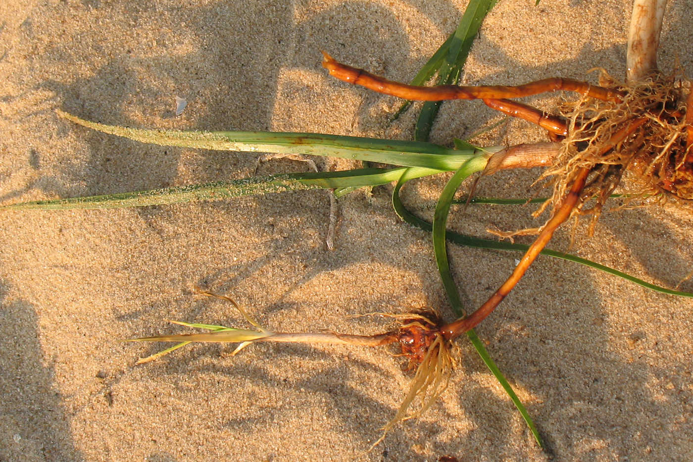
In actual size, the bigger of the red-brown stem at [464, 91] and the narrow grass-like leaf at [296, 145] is the narrow grass-like leaf.
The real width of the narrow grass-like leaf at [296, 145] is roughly 0.8 cm.
